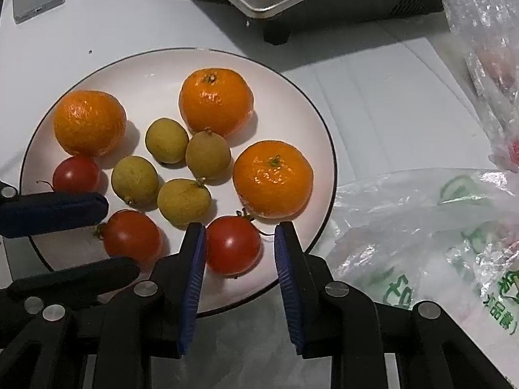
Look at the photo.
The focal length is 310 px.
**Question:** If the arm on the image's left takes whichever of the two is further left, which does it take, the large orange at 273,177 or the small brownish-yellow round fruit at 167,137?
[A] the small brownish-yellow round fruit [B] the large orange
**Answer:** [A]

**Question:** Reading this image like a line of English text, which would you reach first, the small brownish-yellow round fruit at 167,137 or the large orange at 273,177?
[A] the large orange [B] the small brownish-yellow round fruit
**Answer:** [B]

